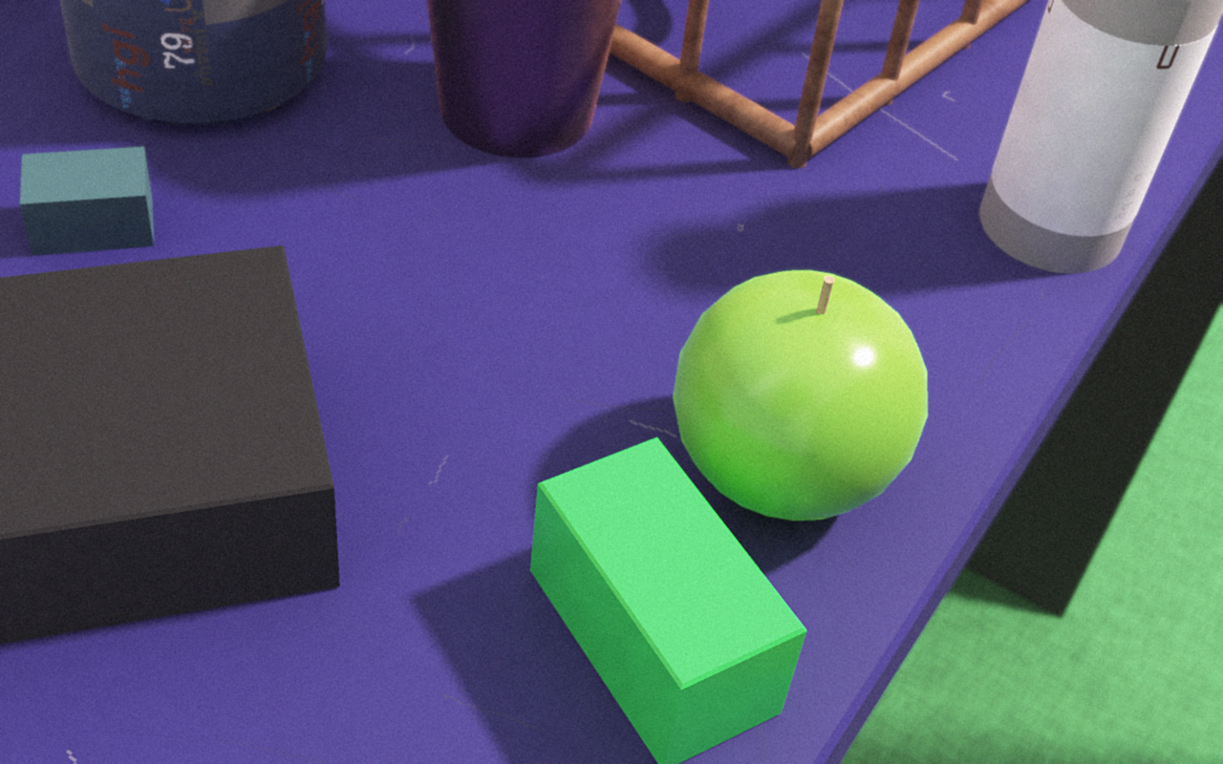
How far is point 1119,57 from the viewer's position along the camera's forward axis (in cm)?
42.3

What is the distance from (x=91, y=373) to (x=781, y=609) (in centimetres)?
16.6

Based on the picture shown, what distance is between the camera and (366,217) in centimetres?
46.7

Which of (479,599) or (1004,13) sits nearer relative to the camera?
(479,599)

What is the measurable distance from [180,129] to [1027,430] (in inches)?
10.59

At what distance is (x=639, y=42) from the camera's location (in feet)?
1.716

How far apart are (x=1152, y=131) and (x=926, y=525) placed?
134 millimetres

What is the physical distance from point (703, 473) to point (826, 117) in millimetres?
163

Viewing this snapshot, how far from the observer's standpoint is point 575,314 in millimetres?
446

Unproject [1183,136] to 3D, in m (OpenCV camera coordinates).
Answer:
(0.193, -0.083, 0.533)

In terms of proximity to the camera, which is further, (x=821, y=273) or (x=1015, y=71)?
(x=1015, y=71)

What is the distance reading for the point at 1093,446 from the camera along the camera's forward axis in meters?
1.395

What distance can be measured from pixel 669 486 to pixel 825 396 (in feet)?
0.135

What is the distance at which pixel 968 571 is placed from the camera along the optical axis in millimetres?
1576

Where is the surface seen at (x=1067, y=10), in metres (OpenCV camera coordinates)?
(0.124, -0.101, 0.428)

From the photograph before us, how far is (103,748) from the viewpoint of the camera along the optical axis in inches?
13.39

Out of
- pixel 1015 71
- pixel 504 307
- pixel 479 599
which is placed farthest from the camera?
pixel 1015 71

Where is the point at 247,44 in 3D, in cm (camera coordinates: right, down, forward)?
(-10.8, -10.0, 46.8)

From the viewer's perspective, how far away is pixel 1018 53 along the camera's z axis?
0.558 m

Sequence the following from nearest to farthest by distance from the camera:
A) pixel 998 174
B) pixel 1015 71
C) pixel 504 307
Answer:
pixel 504 307
pixel 998 174
pixel 1015 71

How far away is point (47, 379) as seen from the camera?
1.184ft

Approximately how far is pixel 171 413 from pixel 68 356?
31 millimetres
